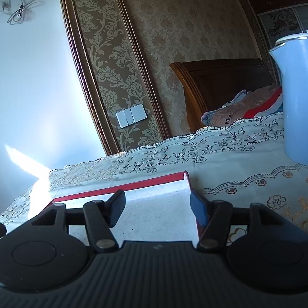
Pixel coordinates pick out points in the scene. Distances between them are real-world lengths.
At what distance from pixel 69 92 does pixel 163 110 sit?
1.968 ft

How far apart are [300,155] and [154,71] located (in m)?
1.03

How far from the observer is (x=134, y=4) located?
921 mm

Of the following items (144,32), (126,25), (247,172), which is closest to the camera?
(247,172)

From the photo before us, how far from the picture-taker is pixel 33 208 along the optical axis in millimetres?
419

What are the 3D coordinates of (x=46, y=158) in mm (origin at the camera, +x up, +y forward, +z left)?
(-23, 821, 574)

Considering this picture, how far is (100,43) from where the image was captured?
81.6cm

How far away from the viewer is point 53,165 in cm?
84.4

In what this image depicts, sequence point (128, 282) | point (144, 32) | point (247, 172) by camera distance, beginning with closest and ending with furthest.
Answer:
point (128, 282) → point (247, 172) → point (144, 32)

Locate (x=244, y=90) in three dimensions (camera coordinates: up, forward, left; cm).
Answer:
(59.5, 141.6, -83.9)

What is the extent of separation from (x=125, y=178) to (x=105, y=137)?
51.3cm

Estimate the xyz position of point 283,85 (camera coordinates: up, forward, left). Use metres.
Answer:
(0.127, 0.243, -0.241)

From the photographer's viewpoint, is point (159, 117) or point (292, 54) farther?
point (159, 117)

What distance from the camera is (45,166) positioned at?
821mm

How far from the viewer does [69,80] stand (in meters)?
0.81

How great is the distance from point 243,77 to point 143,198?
174.1 cm

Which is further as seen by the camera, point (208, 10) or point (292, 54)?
point (208, 10)

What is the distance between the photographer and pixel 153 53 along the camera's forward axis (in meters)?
1.06

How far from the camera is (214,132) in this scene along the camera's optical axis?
534 millimetres

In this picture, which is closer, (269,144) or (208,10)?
(269,144)

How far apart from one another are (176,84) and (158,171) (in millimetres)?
940

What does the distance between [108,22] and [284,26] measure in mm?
3192

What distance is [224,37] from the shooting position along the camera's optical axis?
1.48m
